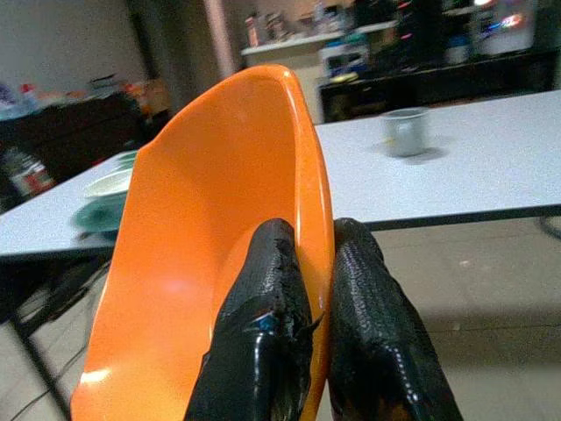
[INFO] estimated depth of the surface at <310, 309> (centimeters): 7.0
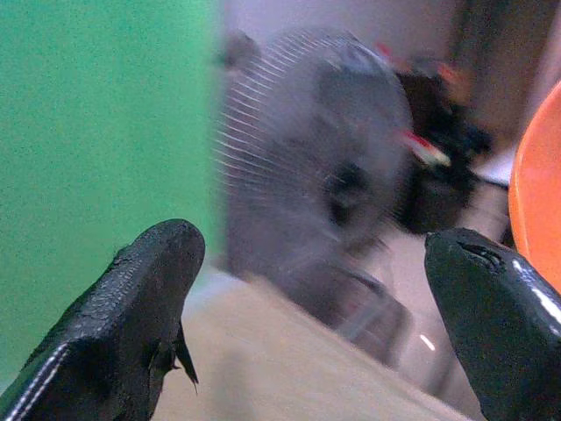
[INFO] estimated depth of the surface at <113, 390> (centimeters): 6.2
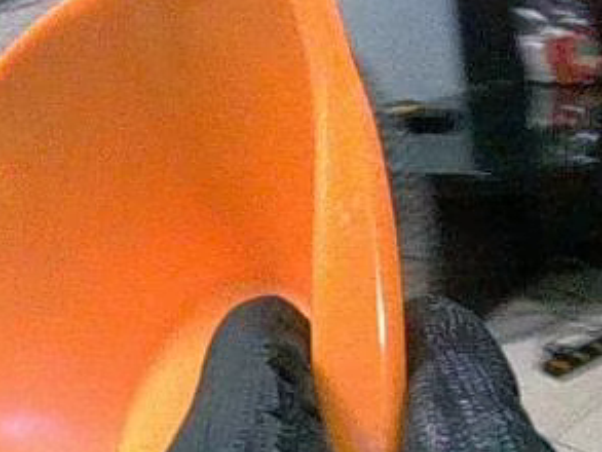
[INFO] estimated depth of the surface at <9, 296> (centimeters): 18.3
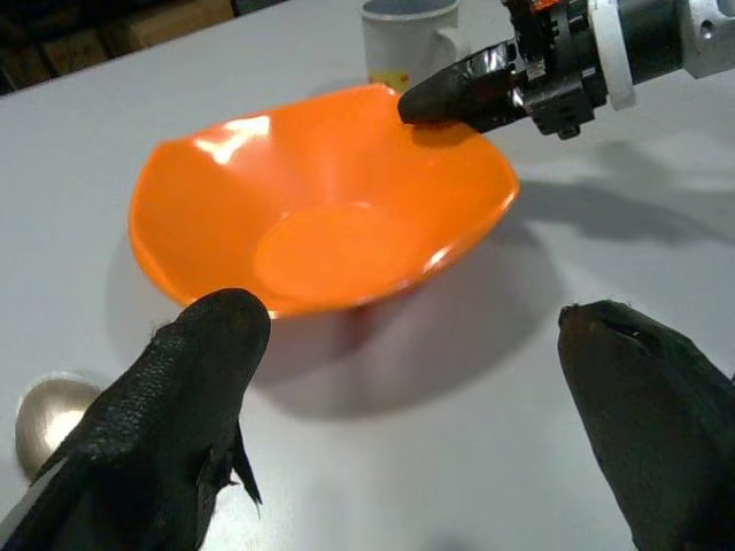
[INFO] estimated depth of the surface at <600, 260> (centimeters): 26.7
